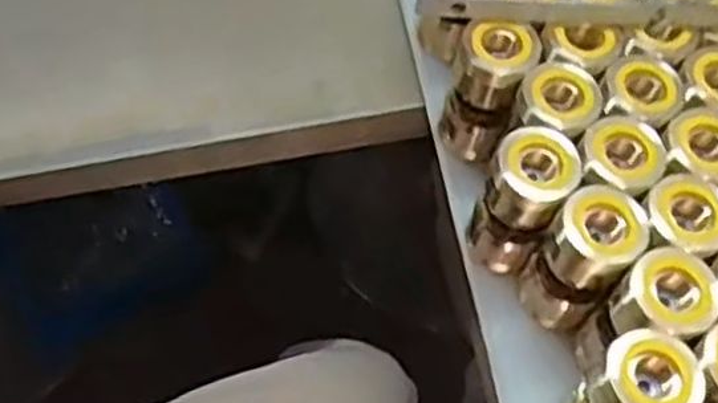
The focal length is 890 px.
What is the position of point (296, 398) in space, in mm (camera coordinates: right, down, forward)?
(-45, 141, 653)

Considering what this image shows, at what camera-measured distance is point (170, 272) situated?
1225mm

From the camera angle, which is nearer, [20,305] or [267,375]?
[267,375]

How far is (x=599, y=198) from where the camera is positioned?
0.415 m

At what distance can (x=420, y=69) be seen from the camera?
56.2 centimetres

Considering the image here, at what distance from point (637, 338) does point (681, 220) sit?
0.244ft

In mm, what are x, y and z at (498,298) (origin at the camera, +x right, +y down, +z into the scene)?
(76, 52, 492)

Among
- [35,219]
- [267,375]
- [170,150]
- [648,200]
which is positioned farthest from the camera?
[35,219]

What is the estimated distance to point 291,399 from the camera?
652 millimetres

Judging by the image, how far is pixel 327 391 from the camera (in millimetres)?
658

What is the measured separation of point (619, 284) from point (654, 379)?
1.90 inches

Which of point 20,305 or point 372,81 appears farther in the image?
point 20,305

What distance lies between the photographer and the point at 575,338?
0.486 m

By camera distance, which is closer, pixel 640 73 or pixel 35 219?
pixel 640 73

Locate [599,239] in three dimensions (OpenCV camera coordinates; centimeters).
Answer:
(11.3, 1.7, 42.4)

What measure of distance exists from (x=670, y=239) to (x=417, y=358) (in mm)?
841

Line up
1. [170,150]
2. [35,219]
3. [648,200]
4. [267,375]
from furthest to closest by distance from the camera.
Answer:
[35,219] → [267,375] → [170,150] → [648,200]

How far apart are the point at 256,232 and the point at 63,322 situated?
0.931ft

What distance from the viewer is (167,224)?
3.983 ft

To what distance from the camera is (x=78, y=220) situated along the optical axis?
116.1 cm

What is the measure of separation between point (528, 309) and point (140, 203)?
2.610ft

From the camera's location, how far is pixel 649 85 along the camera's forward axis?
0.459 metres

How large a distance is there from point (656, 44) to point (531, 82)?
0.077 m
